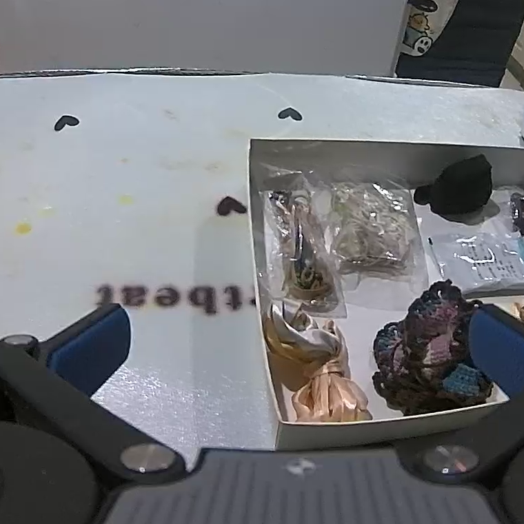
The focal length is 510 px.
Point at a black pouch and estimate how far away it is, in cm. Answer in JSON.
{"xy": [459, 185], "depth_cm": 47.3}
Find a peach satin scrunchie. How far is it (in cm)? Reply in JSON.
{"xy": [315, 358], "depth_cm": 31.8}
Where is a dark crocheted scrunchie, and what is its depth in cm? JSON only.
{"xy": [429, 338], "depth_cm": 32.3}
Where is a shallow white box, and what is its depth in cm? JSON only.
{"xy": [397, 158], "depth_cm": 49.7}
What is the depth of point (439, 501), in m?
0.051
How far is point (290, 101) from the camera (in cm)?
61.6
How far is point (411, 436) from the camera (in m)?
0.301
